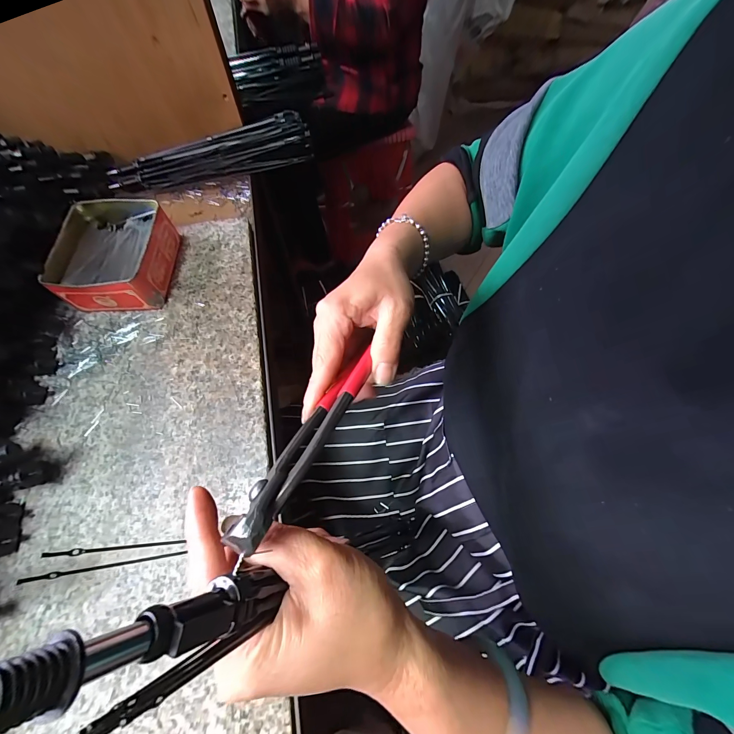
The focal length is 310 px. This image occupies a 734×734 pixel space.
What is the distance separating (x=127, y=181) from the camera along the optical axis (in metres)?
0.457

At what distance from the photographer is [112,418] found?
0.302 meters

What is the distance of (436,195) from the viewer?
306 millimetres

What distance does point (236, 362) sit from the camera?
1.071 ft

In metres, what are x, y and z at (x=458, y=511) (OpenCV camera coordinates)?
(0.098, 0.154, 0.333)

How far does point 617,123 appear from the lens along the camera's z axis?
7.36 inches

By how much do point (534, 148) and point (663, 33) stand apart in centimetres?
8.2

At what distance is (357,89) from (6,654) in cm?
100.2

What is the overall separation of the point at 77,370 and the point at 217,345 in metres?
0.140

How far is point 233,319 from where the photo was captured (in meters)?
0.348

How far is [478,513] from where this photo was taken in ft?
1.039

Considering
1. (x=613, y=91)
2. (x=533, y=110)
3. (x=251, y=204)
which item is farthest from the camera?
(x=251, y=204)

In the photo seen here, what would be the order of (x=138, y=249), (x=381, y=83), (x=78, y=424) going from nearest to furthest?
(x=78, y=424), (x=138, y=249), (x=381, y=83)

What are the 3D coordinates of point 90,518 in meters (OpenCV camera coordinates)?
(-0.234, 0.128, 0.265)

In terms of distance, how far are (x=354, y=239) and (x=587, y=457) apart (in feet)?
4.801

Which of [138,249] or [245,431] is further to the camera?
[138,249]

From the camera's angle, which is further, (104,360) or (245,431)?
(104,360)

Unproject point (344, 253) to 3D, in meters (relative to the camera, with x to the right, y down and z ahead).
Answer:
(-0.108, -0.546, 1.504)

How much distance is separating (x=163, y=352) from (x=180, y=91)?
37.1 cm

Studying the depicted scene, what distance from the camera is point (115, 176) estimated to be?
1.525 feet

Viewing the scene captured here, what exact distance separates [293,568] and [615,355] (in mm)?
212

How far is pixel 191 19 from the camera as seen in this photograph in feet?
1.219

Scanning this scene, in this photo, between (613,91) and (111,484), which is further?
(111,484)
